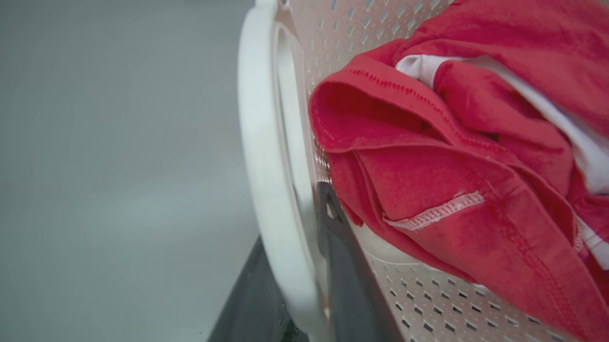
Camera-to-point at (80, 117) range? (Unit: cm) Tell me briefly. Around 35.9cm.
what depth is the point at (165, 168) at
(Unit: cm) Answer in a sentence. Its depth is about 36.2cm.
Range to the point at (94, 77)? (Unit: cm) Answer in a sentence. It's 36.2cm away.
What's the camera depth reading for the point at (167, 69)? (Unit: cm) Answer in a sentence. It's 36.9cm away.
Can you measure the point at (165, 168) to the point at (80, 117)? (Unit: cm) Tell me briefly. Estimated: 16.6cm.
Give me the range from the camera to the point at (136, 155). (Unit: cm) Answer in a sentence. The point at (136, 155) sits about 36.2cm away.
